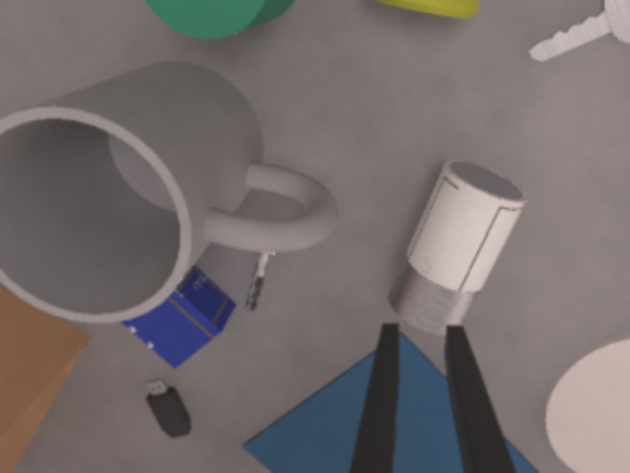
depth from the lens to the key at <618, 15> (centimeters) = 19.9
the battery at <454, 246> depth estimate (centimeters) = 21.5
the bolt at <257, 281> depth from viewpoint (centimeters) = 26.3
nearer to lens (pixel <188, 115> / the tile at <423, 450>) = pixel <188, 115>
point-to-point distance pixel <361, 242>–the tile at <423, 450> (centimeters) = 11.3
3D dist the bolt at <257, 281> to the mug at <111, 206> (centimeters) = 6.5
